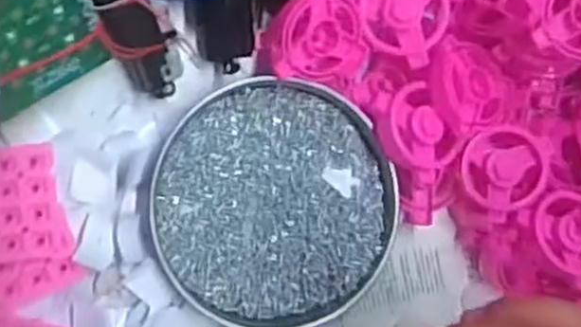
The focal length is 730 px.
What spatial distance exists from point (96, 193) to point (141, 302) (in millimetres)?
64

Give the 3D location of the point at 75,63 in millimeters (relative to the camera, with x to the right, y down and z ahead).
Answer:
(-109, -51, 361)

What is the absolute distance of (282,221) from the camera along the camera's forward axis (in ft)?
1.381

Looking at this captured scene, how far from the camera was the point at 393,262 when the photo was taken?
450 mm

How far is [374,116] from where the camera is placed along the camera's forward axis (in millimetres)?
409

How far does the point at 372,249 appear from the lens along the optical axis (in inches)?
16.67

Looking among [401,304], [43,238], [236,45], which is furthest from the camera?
[401,304]

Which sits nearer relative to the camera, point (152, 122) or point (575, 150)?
point (152, 122)

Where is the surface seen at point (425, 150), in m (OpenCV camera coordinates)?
(0.071, -0.008, 0.414)

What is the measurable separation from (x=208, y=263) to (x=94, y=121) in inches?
3.96

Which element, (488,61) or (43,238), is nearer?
(43,238)

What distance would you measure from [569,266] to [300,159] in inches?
6.25

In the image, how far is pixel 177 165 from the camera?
0.401 m

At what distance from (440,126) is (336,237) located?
8.2 cm

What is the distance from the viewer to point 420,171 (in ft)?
1.366

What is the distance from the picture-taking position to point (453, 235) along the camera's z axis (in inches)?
18.11

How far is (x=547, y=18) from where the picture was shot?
40.0 cm

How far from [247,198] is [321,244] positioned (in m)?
0.048

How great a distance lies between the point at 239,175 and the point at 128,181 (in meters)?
0.063

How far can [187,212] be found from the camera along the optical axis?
0.405m

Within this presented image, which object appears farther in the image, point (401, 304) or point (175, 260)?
point (401, 304)

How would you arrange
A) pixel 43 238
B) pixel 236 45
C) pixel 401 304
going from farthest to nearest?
pixel 401 304, pixel 236 45, pixel 43 238

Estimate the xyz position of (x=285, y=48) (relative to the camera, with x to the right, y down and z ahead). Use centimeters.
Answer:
(-0.3, -6.1, 39.2)
